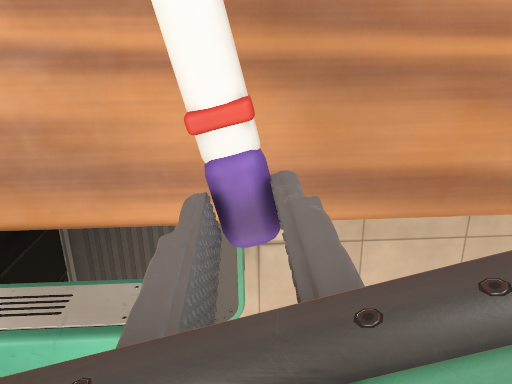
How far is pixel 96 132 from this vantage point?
281 mm

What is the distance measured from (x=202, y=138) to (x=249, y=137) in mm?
20

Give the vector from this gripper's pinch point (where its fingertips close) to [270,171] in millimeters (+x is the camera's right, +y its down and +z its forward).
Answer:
(15, -22, 111)

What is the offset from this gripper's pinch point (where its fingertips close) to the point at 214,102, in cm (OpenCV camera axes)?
(-1.2, -4.4, -1.7)

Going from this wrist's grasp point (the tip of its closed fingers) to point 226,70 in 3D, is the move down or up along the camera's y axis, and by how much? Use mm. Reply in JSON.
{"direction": "up", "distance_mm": 56}

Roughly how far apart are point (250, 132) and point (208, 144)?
19 mm

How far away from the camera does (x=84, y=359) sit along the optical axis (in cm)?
7.6

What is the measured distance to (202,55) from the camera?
0.531ft

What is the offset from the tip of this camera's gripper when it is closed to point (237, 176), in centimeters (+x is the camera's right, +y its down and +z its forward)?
(-0.3, -1.3, -0.9)

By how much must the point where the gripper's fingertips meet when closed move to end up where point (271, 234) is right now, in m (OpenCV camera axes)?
(0.012, 0.013, 0.003)

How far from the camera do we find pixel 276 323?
0.071m

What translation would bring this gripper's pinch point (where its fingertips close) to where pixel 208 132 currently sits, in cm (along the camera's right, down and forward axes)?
(-1.5, -3.2, -1.2)

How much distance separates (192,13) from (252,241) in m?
0.100

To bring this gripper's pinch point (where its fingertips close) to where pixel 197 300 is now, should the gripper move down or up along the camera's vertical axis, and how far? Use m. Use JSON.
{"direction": "down", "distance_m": 0.025}

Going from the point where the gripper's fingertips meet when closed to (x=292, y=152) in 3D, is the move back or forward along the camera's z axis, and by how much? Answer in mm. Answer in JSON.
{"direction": "forward", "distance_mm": 107}

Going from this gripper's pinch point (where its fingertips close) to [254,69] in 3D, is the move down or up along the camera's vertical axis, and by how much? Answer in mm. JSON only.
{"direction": "up", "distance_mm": 89}

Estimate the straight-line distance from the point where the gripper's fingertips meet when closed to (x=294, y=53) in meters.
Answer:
0.133

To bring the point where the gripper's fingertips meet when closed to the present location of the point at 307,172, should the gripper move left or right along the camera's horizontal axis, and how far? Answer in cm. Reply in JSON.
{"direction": "right", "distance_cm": 4.3}

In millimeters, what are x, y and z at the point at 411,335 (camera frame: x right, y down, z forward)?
(23, 21, 61)

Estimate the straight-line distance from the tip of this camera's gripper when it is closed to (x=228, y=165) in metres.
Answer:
0.022
